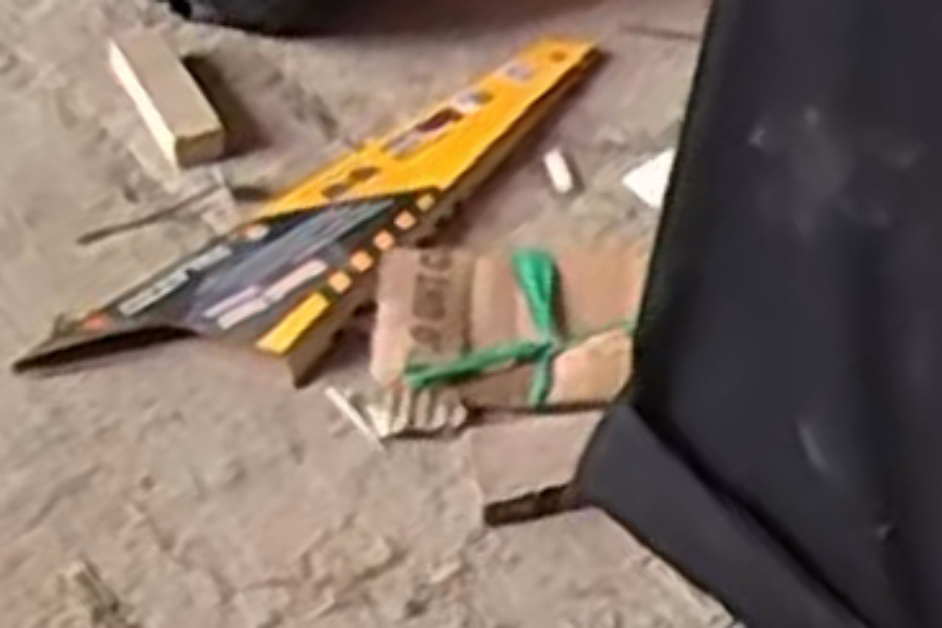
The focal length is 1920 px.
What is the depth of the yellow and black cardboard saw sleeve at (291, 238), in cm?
92.2
